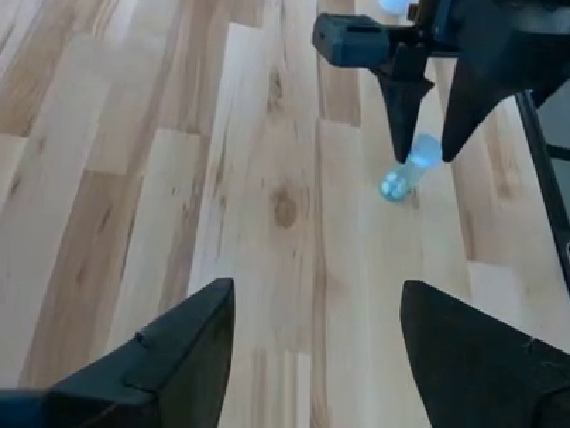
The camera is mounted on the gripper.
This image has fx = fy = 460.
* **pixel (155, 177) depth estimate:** 34.6 centimetres
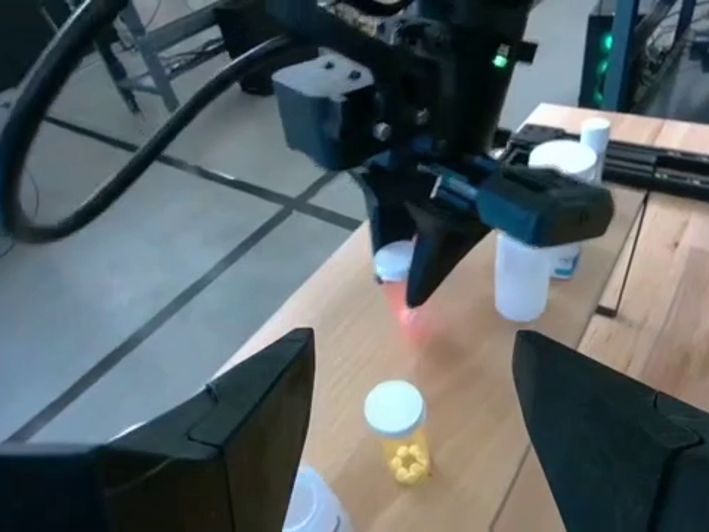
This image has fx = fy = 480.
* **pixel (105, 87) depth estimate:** 393.4 centimetres
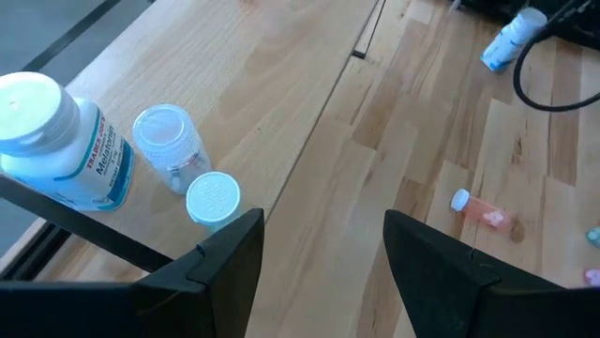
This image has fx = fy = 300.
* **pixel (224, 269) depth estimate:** 6.5 centimetres
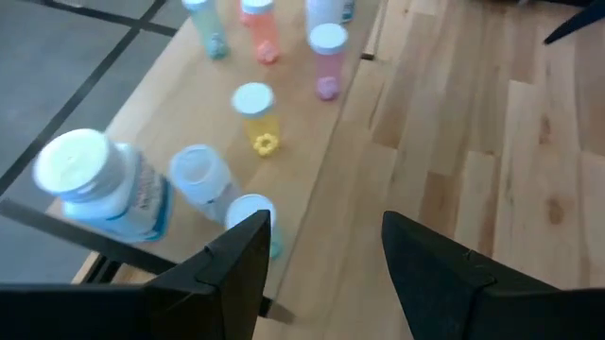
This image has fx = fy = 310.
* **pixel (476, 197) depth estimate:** 37.8 centimetres
